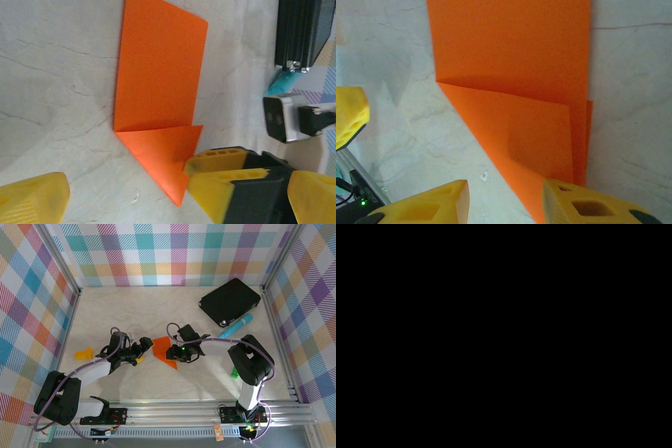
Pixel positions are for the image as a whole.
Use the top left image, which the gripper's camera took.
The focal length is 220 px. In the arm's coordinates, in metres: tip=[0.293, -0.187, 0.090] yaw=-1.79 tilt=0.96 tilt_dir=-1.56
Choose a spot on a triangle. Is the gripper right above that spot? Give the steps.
Triangle: pixel (163, 151)
Going straight down, the gripper lands at: (80, 140)
Gap right in the image ≈ 0.067 m
Gap up in the image ≈ -0.033 m
Image right, in the arm's axes = (cos(yaw), sin(yaw)) = (cos(-1.79), sin(-1.79)) = (-0.217, -0.976)
Image up, in the arm's axes = (-sin(yaw), cos(yaw)) = (0.976, -0.217)
Move = gap right × image right + gap up × image up = 0.067 × (-0.217, -0.976) + (-0.033) × (0.976, -0.217) = (-0.047, -0.058) m
Goal = tip + move = (0.293, -0.187) + (-0.047, -0.058) = (0.246, -0.245) m
Distance to move = √((-0.047)² + (-0.058)²) = 0.075 m
Lined up (within 0.02 m)? 0.075 ≥ 0.02, so no
